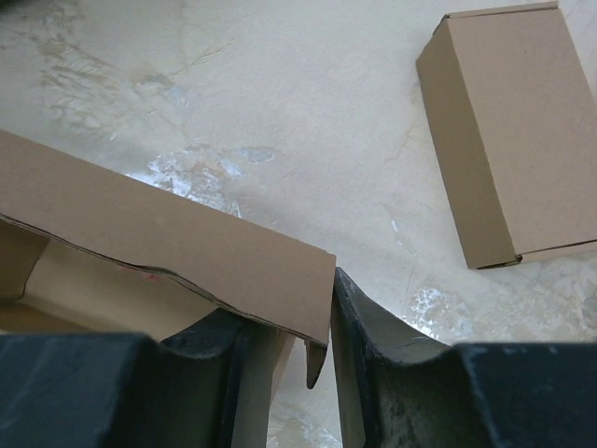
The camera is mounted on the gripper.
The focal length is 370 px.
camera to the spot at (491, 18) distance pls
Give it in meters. 0.26
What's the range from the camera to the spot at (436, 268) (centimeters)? 27
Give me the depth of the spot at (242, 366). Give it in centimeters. 7
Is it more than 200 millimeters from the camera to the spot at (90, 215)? No.
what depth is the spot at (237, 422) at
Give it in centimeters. 7
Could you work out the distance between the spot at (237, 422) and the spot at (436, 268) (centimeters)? 23
